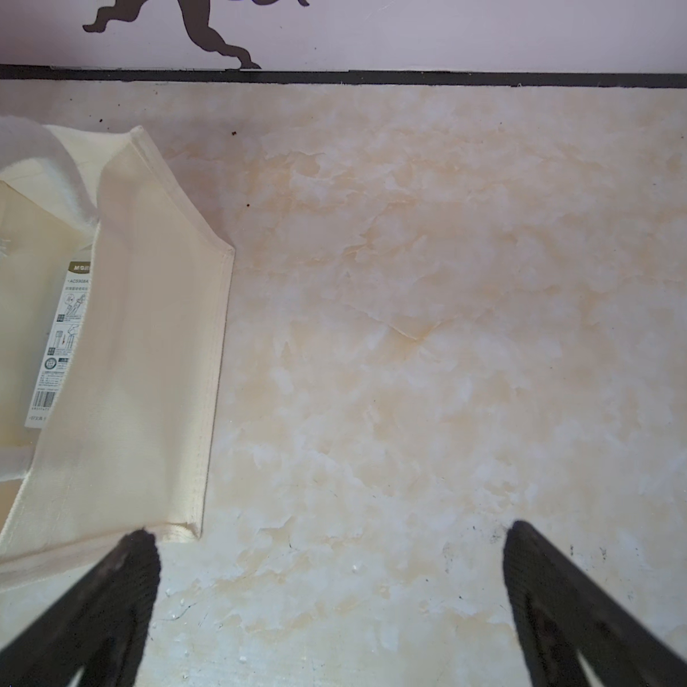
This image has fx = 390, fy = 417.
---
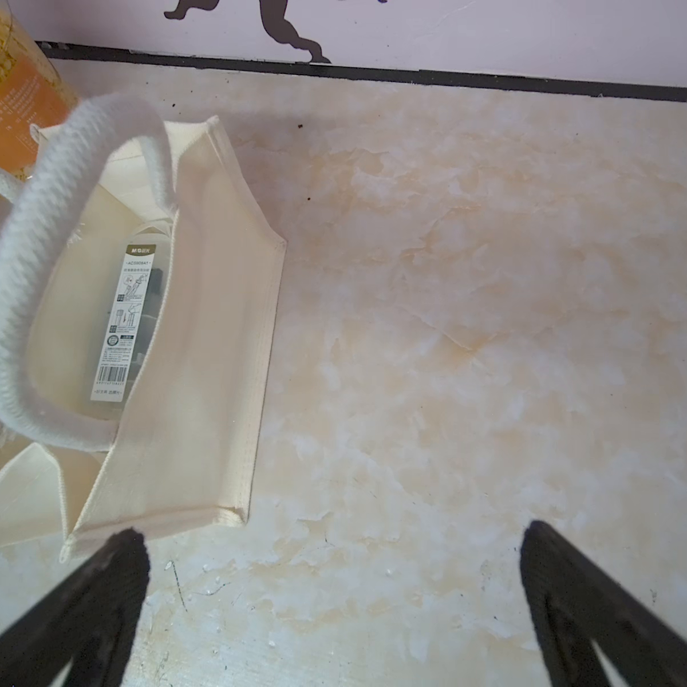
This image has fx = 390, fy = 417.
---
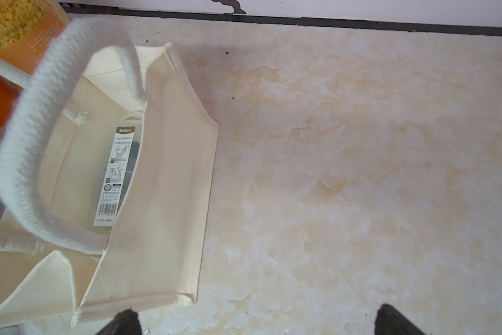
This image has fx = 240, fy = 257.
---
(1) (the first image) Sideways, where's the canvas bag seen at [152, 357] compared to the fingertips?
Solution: 12.2 cm left.
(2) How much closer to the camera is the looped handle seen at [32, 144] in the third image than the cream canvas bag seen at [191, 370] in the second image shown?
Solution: 14.7 cm.
